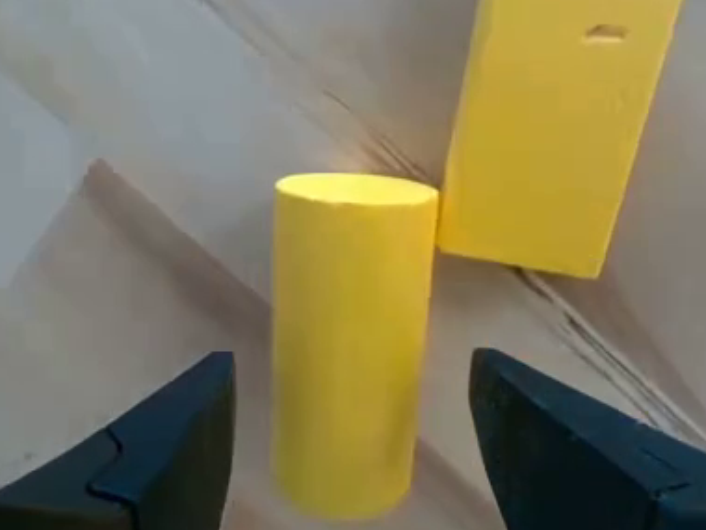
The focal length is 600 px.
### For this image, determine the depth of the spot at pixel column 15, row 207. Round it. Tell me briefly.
The camera is 13 centimetres from the spot at pixel column 15, row 207.

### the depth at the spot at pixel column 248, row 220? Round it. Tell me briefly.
About 13 centimetres from the camera.

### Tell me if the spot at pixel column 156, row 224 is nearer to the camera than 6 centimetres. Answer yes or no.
No.

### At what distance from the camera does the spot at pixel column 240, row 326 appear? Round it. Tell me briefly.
The spot at pixel column 240, row 326 sits about 13 centimetres away.

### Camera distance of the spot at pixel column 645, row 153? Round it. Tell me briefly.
That's 12 centimetres.

